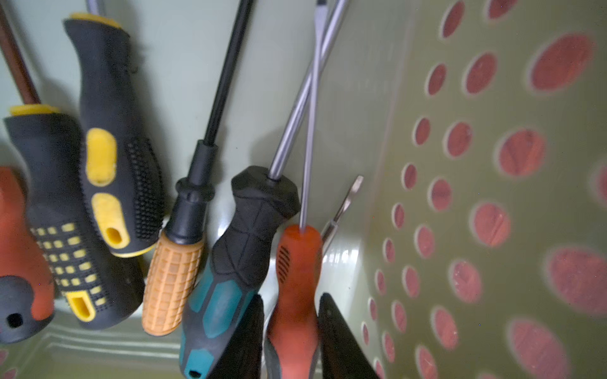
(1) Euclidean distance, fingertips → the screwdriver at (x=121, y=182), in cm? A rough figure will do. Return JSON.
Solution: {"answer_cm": 8}
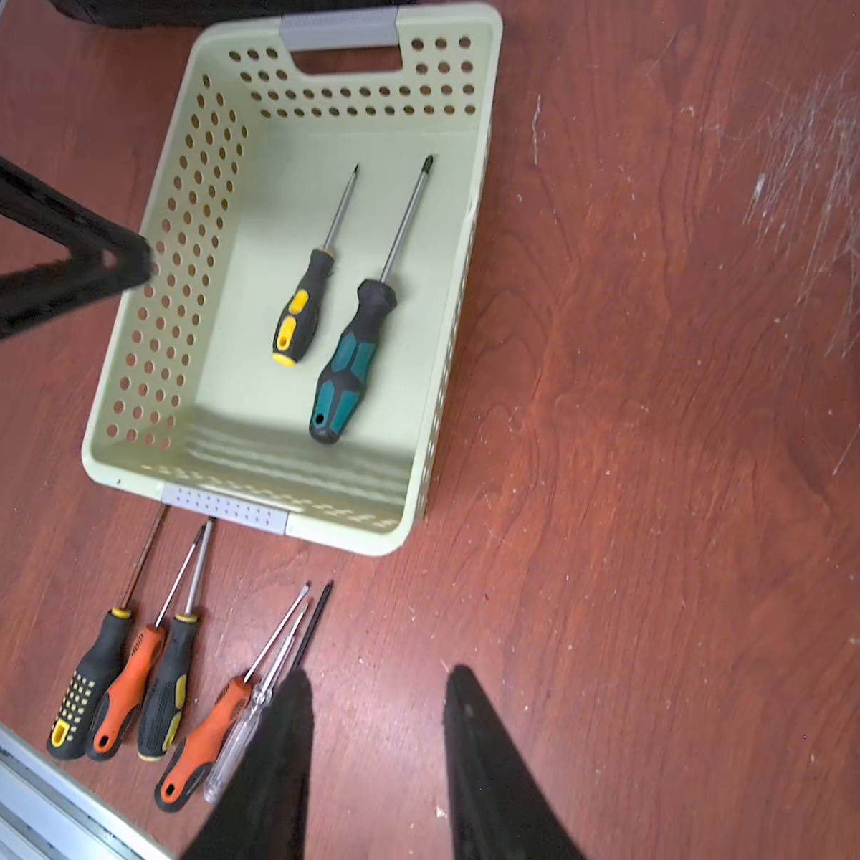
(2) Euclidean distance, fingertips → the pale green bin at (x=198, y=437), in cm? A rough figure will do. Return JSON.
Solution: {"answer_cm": 31}
